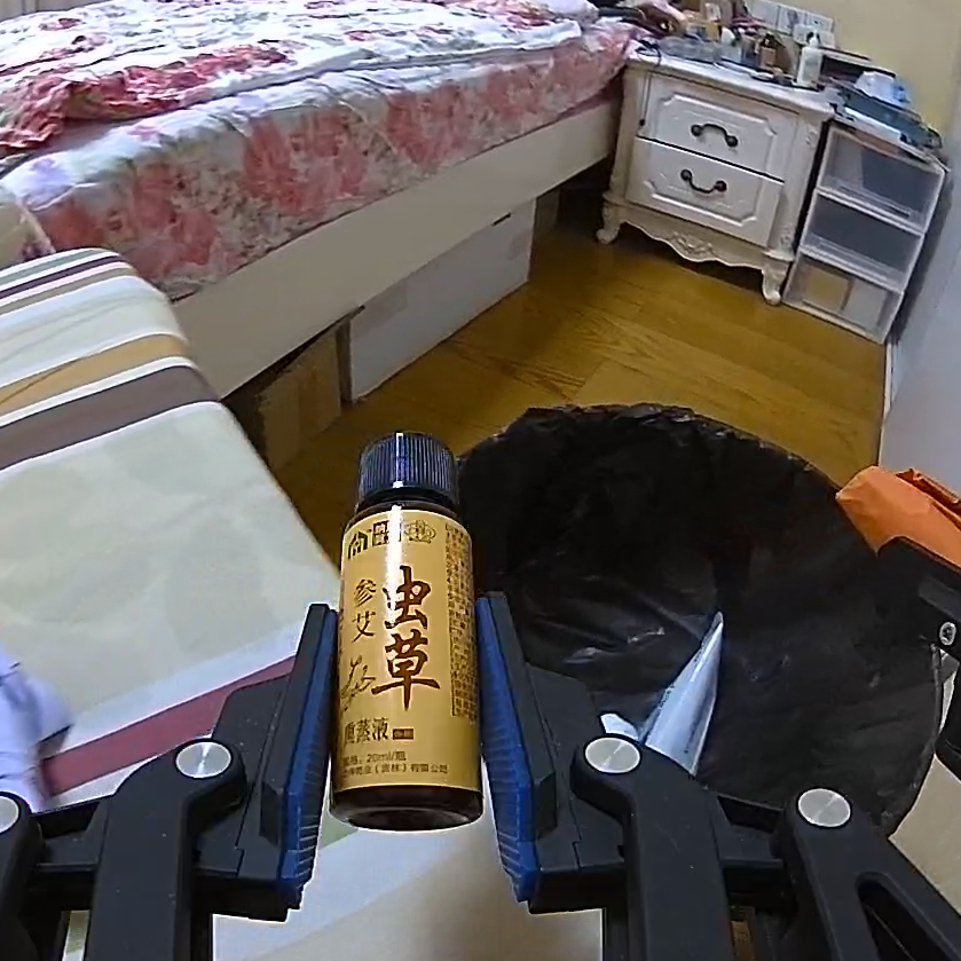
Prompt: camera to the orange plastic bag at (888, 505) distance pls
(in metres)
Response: 0.149 metres

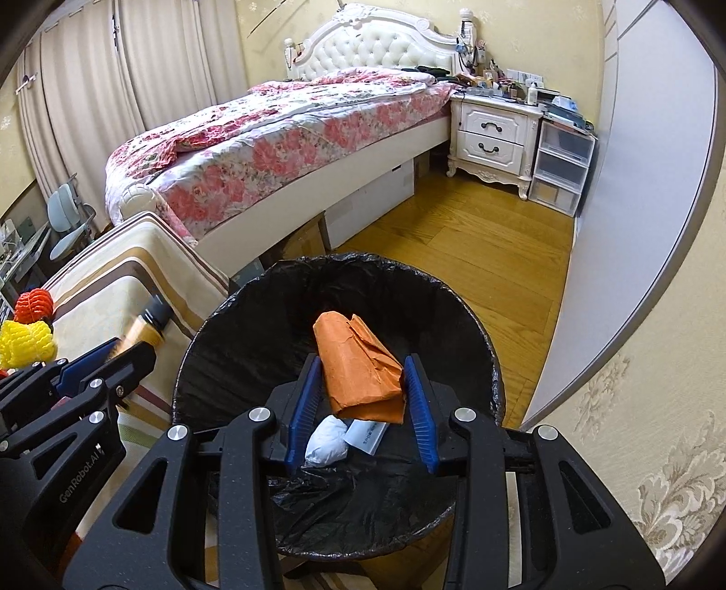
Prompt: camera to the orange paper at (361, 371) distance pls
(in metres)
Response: 0.105 metres

